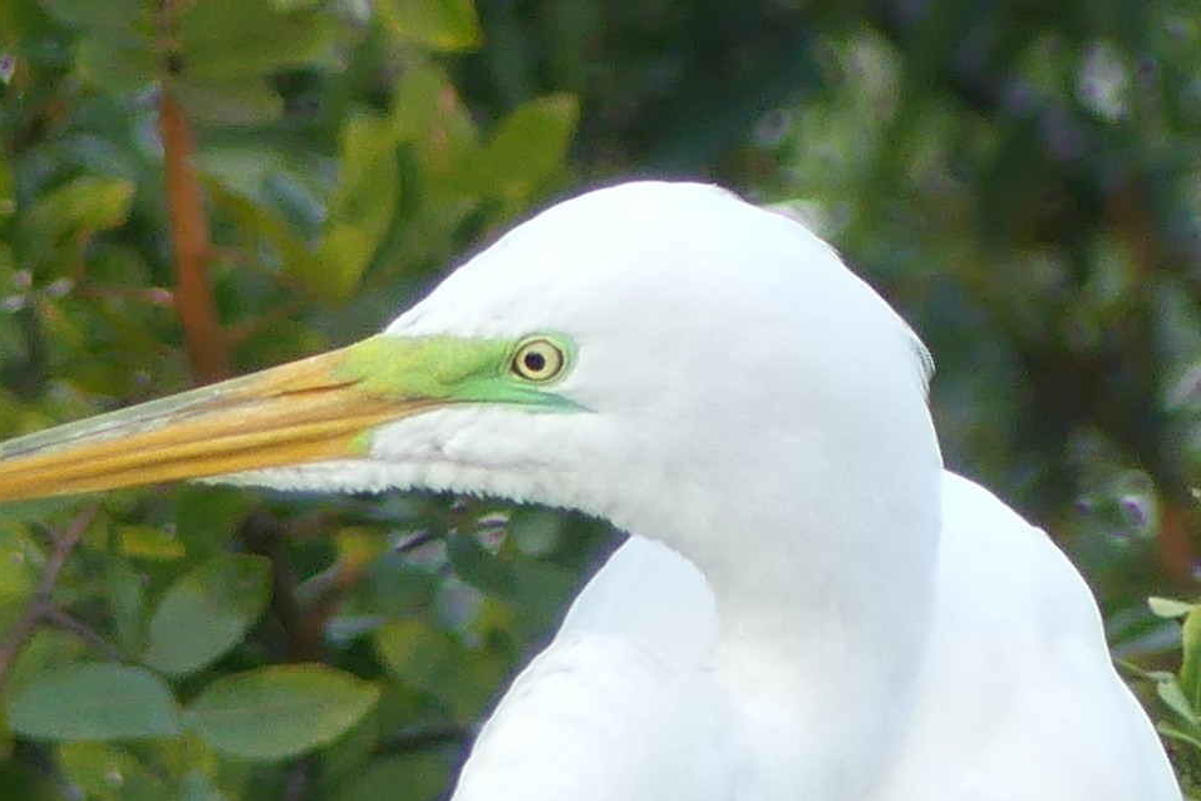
Question: Straight-line distance, pixel (419, 170) to the yellow-green leaf near (280, 709)? Tell me briefly.
Answer: The yellow-green leaf near (280, 709) lies at a distance from pixel (419, 170) of about 14.2 cm.

Question: Straight-line distance, pixel (477, 650) to pixel (665, 256)? Tell me briefly.
Answer: Pixel (665, 256) lies at a distance from pixel (477, 650) of about 19.8 cm.

Question: The yellow-green leaf near (280, 709): more than 60 cm from the lens or not?
Answer: yes

Question: Can you tell how far pixel (477, 650) is from the camera? Tell me briefly.
Answer: From the viewpoint of this photo, pixel (477, 650) is 78.2 cm away.

